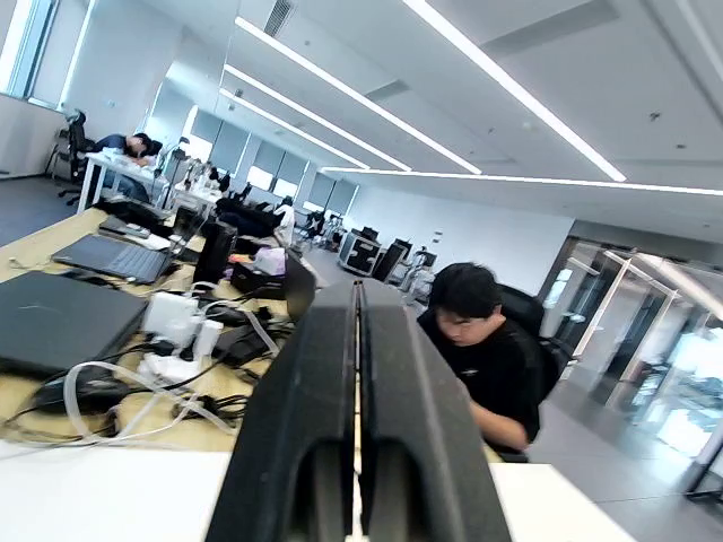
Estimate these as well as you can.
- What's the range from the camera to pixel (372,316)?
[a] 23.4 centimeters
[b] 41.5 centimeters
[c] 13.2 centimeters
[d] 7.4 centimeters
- d
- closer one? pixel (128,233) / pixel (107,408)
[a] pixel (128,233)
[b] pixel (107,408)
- b
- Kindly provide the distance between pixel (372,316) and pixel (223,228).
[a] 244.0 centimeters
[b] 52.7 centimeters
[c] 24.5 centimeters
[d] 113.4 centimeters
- d
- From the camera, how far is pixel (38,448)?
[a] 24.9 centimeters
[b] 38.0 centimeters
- b
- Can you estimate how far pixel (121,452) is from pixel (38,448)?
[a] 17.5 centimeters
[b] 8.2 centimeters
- b
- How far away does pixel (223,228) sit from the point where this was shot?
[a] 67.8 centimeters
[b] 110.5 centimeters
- b
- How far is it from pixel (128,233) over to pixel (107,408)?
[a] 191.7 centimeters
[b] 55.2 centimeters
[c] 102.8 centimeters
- c
